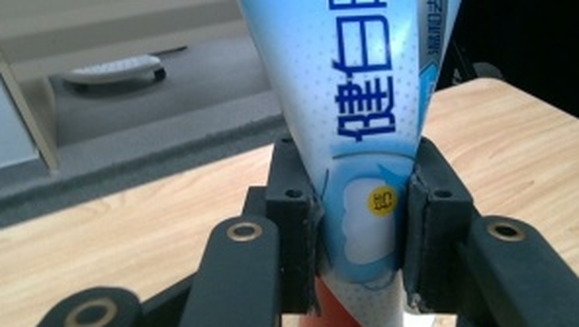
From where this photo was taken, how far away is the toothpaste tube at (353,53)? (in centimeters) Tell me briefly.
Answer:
About 7.9 centimetres from the camera.
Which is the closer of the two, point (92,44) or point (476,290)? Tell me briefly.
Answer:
Point (476,290) is closer.
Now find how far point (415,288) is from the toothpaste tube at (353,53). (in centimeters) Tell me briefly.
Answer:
Somewhere around 4.7 centimetres.
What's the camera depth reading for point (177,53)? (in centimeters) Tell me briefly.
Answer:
Its depth is about 212.4 centimetres.
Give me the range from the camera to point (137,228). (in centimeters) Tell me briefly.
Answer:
The camera is 38.0 centimetres from point (137,228).
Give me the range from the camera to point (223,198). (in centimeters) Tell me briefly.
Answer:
That's 40.4 centimetres.
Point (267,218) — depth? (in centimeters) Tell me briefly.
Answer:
Roughly 8.0 centimetres from the viewpoint.
